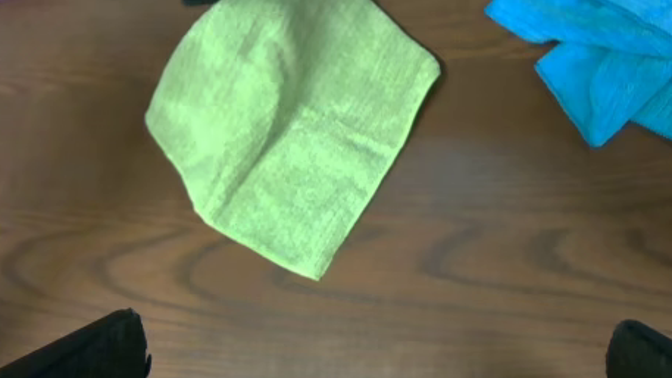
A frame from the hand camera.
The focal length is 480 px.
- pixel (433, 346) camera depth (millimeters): 385
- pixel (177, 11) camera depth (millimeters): 606
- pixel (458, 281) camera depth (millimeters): 398
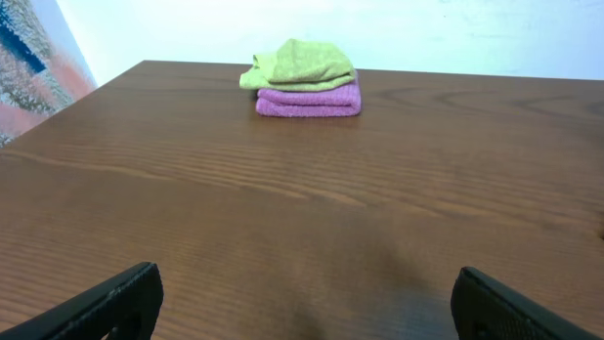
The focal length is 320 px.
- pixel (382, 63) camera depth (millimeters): 589
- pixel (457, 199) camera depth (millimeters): 319
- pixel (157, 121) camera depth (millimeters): 477
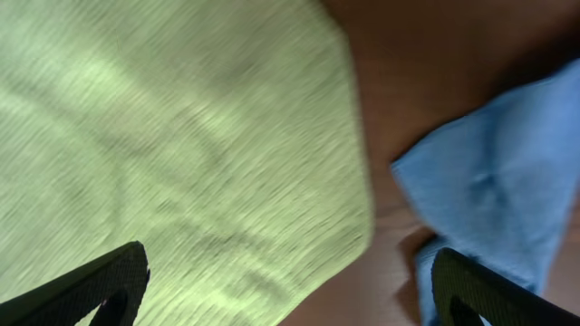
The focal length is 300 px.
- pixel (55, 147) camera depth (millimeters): 167
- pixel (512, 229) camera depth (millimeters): 257
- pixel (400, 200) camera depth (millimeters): 247
